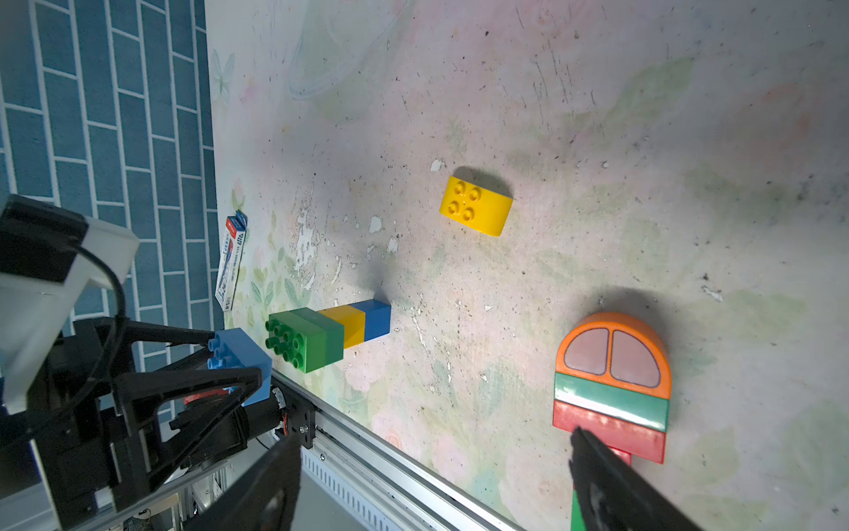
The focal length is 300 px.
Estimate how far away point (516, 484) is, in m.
0.265
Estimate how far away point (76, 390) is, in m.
0.155
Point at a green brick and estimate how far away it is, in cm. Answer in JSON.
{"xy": [632, 406], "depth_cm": 17.8}
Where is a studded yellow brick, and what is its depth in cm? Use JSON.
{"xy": [476, 207], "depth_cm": 24.6}
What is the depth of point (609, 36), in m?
0.199
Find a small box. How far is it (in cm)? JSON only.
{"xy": [237, 222], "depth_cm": 57.1}
